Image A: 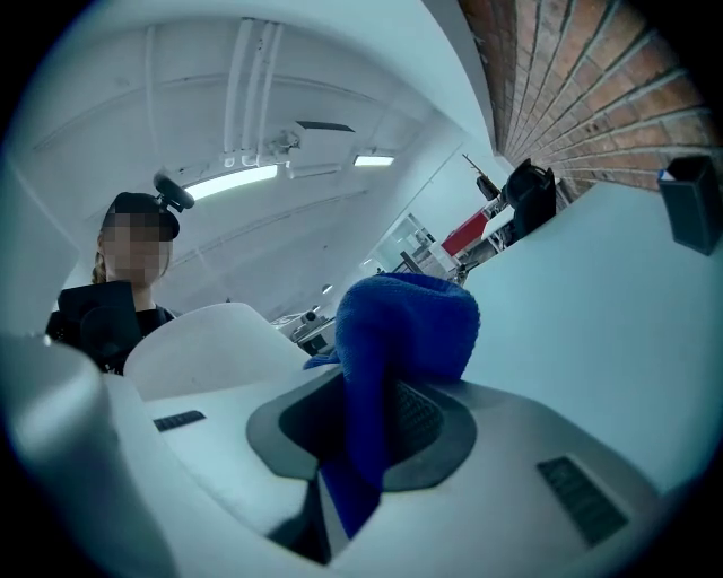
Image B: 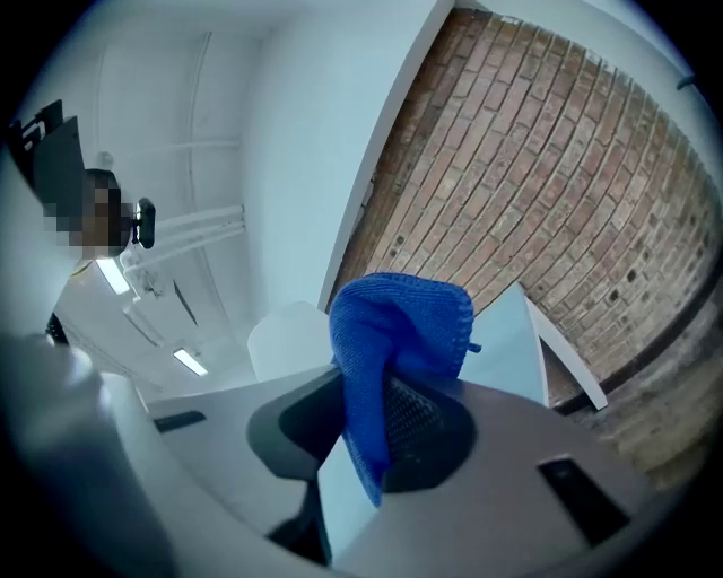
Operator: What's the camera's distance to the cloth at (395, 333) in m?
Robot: 0.09
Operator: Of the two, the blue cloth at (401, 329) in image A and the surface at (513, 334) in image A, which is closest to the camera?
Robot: blue cloth at (401, 329) in image A
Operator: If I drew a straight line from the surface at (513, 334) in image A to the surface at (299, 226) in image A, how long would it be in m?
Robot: 4.58
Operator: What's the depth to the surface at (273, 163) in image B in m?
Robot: 0.90
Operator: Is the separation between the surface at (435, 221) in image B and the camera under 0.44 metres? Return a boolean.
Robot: false
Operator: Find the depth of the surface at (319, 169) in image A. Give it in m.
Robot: 2.20
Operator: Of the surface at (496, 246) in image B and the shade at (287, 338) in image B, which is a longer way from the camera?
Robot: surface at (496, 246) in image B
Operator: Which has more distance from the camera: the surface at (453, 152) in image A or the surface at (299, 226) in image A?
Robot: surface at (299, 226) in image A
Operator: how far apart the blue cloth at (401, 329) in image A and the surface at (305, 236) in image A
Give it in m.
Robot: 4.96
